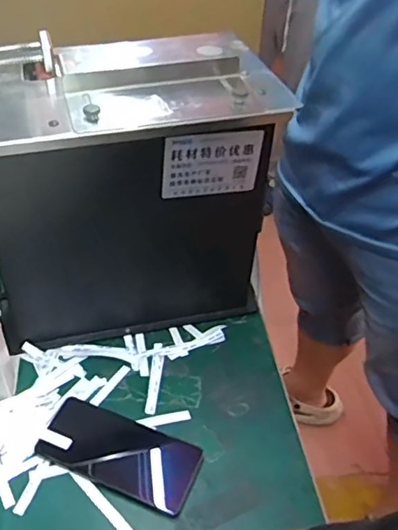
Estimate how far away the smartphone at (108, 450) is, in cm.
54.5
